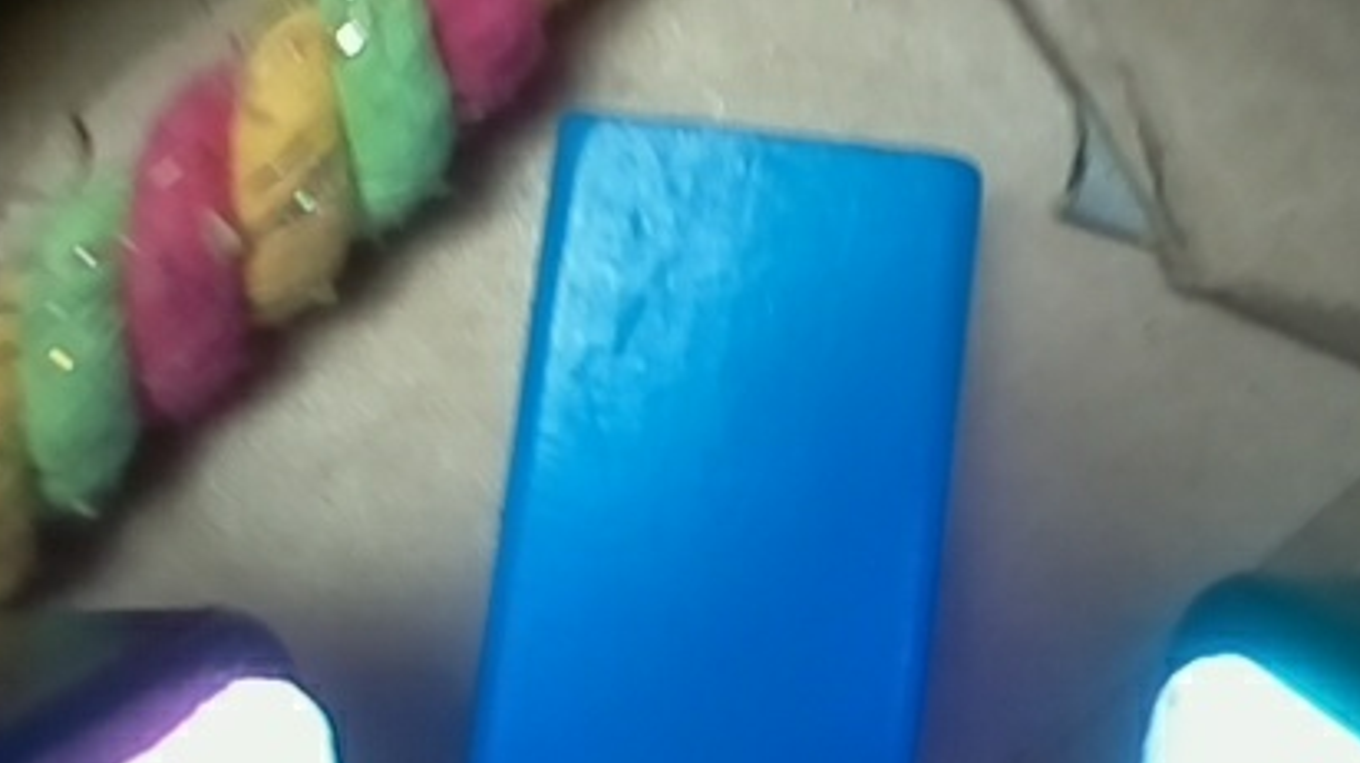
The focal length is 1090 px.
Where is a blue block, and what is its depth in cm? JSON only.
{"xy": [701, 682], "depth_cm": 7.9}
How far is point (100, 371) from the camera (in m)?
0.09
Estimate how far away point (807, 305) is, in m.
0.08
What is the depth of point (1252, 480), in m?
0.09
